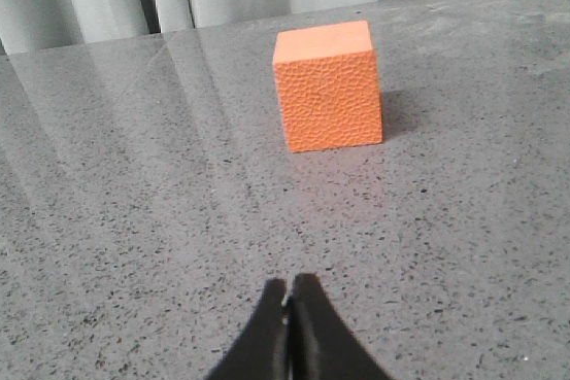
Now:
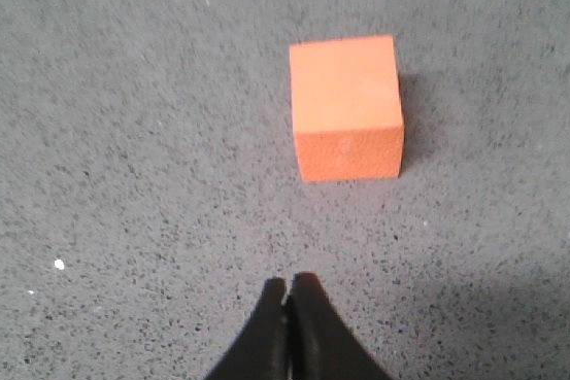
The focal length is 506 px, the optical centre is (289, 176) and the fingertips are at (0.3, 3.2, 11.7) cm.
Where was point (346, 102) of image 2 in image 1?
[323, 47]
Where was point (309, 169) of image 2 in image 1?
[292, 126]
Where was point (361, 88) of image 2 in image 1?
[336, 40]
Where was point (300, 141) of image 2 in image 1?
[279, 77]
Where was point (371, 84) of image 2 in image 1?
[345, 38]
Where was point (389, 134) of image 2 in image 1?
[362, 66]
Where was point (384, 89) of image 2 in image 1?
[357, 38]
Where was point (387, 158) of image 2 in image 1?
[366, 111]
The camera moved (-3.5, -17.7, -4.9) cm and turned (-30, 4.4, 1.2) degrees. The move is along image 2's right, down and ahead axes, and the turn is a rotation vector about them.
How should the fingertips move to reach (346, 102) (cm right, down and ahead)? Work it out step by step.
In image 1: (323, 47)
Lens distortion: small
With the camera's turn undone = (323, 47) rotated by (30, -4.4, -1.2) degrees = (281, -318)
Parallax in y = -318 − 102 = -420 px
Pixels from centre = -318 − 176 = -494 px
Depth = (focal length × move down − pixels from centre × move ahead) ÷ parallax = (506 × (-17.7) − (-494) × (-4.9)) ÷ (-420) = (-8956.2 − 2420.6) ÷ (-420) = -11376.8 ÷ (-420) = 27.1 cm
Right of the camera = (x − centre x) × depth ÷ focal length = (346 − 289) × 27.1 ÷ 506 = 3.1 cm
Down from the camera = (y − centre y) × depth ÷ focal length = (102 − 176) × 27.1 ÷ 506 = -4.0 cm
From the fingertips = (right, down, depth) − fingertips = (3.1, -4.0, 27.1) − (0.3, 3.2, 11.7) = (2.8, -7.2, 15.4) cm
Would closing now pinch that exact spot? no
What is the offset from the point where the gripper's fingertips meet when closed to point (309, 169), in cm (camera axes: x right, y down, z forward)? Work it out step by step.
In image 1: (292, 126)
Lens distortion: small
With the camera's turn undone = (292, 126) rotated by (30, -4.4, -1.2) degrees = (244, -187)
Parallax in y = -187 − 169 = -356 px
Pixels from centre = -187 − 176 = -363 px
Depth = (focal length × move down − pixels from centre × move ahead) ÷ parallax = (506 × (-17.7) − (-363) × (-4.9)) ÷ (-356) = (-8956.2 − 1778.7) ÷ (-356) = -10734.9 ÷ (-356) = 30.2 cm
Right of the camera = (x − centre x) × depth ÷ focal length = (309 − 289) × 30.2 ÷ 506 = 1.2 cm
Down from the camera = (y − centre y) × depth ÷ focal length = (169 − 176) × 30.2 ÷ 506 = -0.4 cm
From the fingertips = (right, down, depth) − fingertips = (1.2, -0.4, 30.2) − (0.3, 3.2, 11.7) = (0.9, -3.6, 18.5) cm
Would closing now pinch that exact spot? no
